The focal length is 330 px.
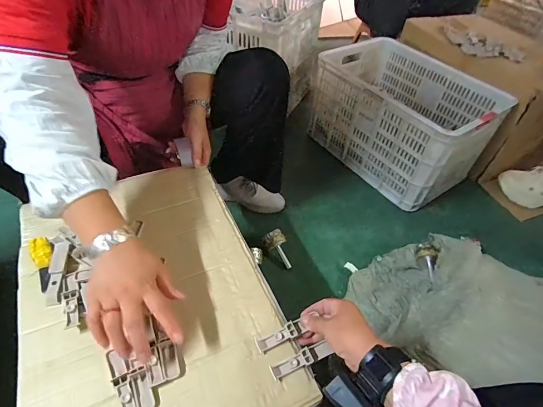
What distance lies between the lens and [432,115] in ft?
3.988

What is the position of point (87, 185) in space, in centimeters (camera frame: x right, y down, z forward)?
(-24.1, -2.4, 43.7)

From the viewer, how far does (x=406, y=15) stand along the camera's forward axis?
1.502 meters

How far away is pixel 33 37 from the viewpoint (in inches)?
17.53

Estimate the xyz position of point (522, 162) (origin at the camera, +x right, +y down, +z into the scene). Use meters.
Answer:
(0.809, -0.133, 1.076)

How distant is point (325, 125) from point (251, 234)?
50.7 cm

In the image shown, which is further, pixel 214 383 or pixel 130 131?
pixel 130 131

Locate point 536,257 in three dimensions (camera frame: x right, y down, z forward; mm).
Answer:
(877, 178, 1109)

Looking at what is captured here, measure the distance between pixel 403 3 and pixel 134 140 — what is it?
53.00 inches

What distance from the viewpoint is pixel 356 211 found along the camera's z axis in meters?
1.071

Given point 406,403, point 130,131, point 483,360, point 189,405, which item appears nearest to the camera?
point 406,403

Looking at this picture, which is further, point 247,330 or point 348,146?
point 348,146

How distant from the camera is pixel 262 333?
479mm

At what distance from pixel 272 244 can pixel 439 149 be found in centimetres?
50.4

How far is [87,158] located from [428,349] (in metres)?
0.697

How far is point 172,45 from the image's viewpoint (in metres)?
0.674

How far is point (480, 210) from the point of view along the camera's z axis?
1.165m

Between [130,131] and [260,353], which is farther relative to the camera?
[130,131]

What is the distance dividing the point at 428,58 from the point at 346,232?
0.686 meters

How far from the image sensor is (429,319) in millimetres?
711

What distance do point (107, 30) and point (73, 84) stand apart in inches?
6.22

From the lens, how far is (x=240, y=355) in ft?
1.502

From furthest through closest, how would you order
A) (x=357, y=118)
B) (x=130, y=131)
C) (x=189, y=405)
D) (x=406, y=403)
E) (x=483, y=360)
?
(x=357, y=118) > (x=130, y=131) > (x=483, y=360) > (x=189, y=405) > (x=406, y=403)
